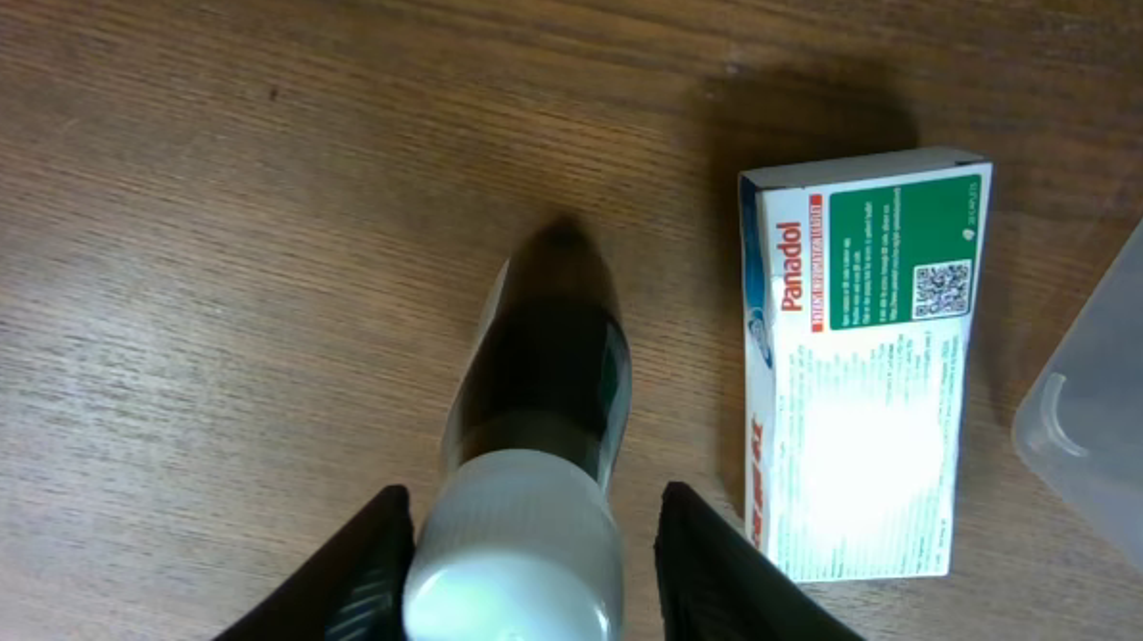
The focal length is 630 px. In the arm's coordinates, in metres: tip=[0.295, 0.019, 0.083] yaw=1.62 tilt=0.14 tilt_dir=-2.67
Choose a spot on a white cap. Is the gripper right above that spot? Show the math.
White cap: at (515, 565)
Where the gripper would land: (537, 517)
Error right in the picture: about -0.002 m
Error up in the picture: about 0.006 m (as if seen from straight overhead; perspective puts the point's pixel below the landing spot)
Picture right, in the arm's axes = (cos(yaw), sin(yaw)) = (cos(1.62), sin(1.62)) = (-0.049, 0.999)
Picture up, in the arm's axes = (-sin(yaw), cos(yaw)) = (-0.999, -0.049)
Move = error right * picture right + error up * picture up = -0.002 * (-0.049, 0.999) + 0.006 * (-0.999, -0.049) = (-0.006, -0.002) m
New position = tip + move = (0.295, 0.019) + (-0.006, -0.002) = (0.289, 0.017) m
Distance to move = sqrt((-0.006)^2 + (-0.002)^2) = 0.006 m
Lined up (within 0.02 m)? 0.006 < 0.02, so yes
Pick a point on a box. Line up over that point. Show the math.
Box: at (861, 227)
Where the gripper would land: (537, 517)
Error right in the picture: about 0.070 m
Error up in the picture: about 0.033 m
Picture right, in the arm's axes = (cos(yaw), sin(yaw)) = (cos(1.62), sin(1.62)) = (-0.049, 0.999)
Picture up, in the arm's axes = (-sin(yaw), cos(yaw)) = (-0.999, -0.049)
Move = error right * picture right + error up * picture up = 0.070 * (-0.049, 0.999) + 0.033 * (-0.999, -0.049) = (-0.036, 0.068) m
New position = tip + move = (0.295, 0.019) + (-0.036, 0.068) = (0.259, 0.087) m
Distance to move = sqrt((-0.036)^2 + 0.068^2) = 0.077 m
Already lined up (within 0.02 m)? 0.077 >= 0.02, so no
